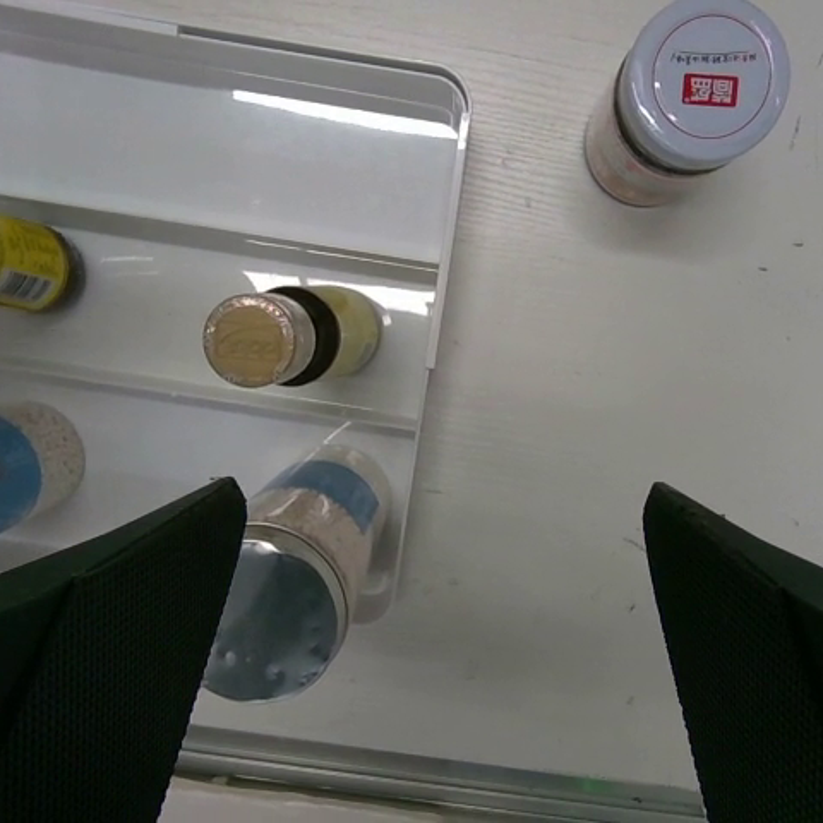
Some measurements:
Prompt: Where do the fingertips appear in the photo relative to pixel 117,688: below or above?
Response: above

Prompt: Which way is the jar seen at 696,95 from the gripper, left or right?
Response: right

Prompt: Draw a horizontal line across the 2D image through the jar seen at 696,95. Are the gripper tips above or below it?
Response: below

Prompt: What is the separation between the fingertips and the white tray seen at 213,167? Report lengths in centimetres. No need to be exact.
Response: roughly 26 centimetres

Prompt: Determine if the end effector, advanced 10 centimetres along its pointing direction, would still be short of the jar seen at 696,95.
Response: yes

